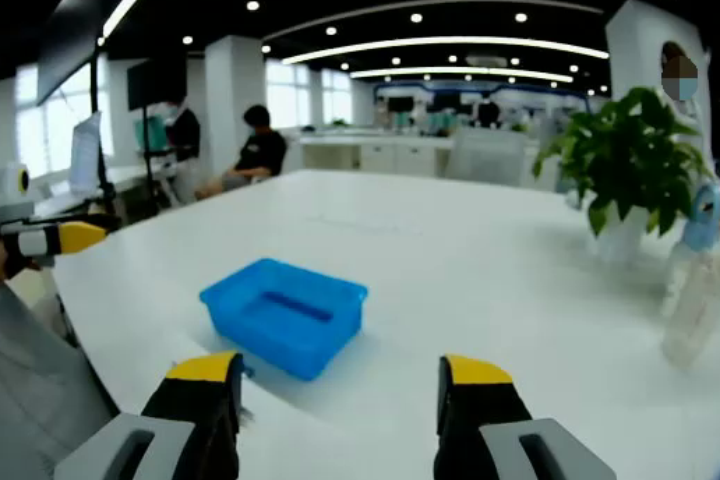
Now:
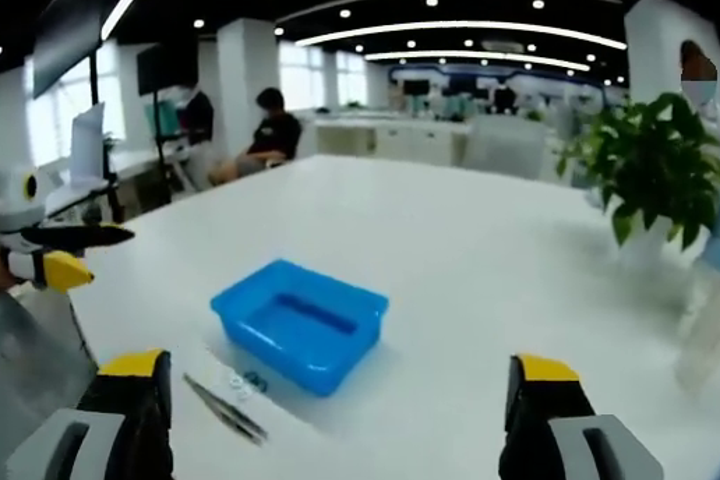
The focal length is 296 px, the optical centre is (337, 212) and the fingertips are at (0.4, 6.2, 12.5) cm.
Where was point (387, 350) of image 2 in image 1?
[369, 338]
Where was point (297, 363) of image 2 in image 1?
[282, 350]
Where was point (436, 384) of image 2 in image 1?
[417, 368]
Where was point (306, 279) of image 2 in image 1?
[291, 276]
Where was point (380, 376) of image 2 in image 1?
[363, 361]
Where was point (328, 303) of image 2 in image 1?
[312, 298]
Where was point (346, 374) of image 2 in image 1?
[330, 360]
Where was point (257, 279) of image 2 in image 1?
[244, 276]
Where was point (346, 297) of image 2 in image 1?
[328, 290]
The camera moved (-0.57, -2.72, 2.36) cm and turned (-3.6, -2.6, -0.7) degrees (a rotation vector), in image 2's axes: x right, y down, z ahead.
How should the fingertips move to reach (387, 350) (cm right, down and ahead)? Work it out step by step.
Match in image 1: (369, 338)
Lens distortion: too large to triangulate
Estimated depth ≈ 29.9 cm
Right of the camera ≈ 5.5 cm
Down from the camera ≈ 15.3 cm
From the fingertips = (right, down, depth) − fingertips = (5.5, 15.3, 29.9) − (0.4, 6.2, 12.5) = (5.1, 9.1, 17.4) cm
Between the fingers? no
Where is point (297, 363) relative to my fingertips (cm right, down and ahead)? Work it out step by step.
Match in image 1: (282, 350)
Lens distortion: too large to triangulate
Estimated depth ≈ 23.5 cm
Right of the camera ≈ -3.5 cm
Down from the camera ≈ 13.3 cm
From the fingertips = (right, down, depth) − fingertips = (-3.5, 13.3, 23.5) − (0.4, 6.2, 12.5) = (-3.9, 7.1, 11.0) cm
Between the fingers? no
